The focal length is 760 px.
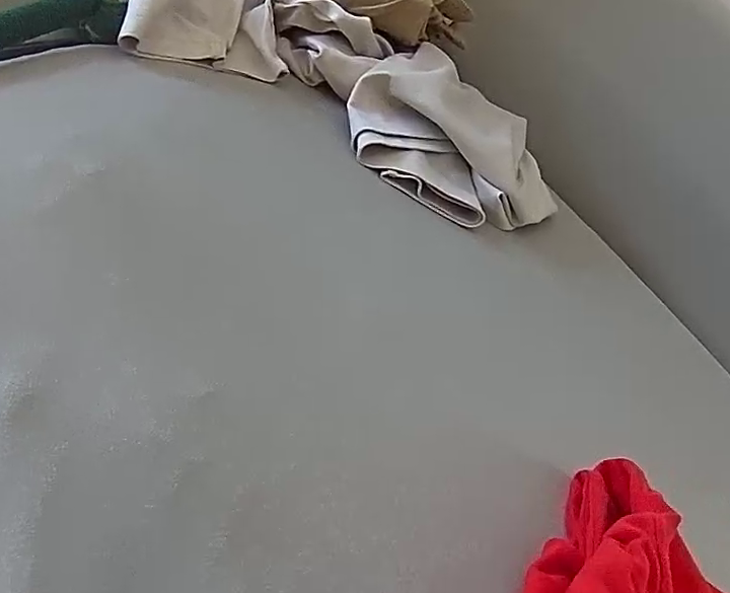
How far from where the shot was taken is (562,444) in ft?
1.37

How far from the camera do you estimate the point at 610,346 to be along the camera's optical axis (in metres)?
0.54

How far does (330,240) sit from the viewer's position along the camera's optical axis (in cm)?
42.3

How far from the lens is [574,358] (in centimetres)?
49.3

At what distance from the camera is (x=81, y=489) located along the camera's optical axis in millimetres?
230

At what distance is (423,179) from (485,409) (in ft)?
0.62

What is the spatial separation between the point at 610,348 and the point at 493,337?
0.439ft

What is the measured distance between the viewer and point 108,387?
259mm

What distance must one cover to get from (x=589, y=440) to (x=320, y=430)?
20.5cm

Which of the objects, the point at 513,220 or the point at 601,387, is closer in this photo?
the point at 601,387

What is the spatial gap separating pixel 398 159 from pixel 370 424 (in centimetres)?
24.6

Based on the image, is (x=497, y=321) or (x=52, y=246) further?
(x=497, y=321)

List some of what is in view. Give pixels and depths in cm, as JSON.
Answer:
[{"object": "pale grey garment", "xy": [444, 135], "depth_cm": 55.0}]

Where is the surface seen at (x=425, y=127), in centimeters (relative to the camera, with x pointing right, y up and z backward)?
(4.3, 12.7, -54.7)

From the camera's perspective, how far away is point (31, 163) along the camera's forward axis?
1.085 feet

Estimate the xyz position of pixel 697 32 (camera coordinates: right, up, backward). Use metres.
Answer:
(0.322, 0.285, -0.679)

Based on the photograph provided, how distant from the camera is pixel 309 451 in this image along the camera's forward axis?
29.5 cm

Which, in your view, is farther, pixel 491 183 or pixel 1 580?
pixel 491 183
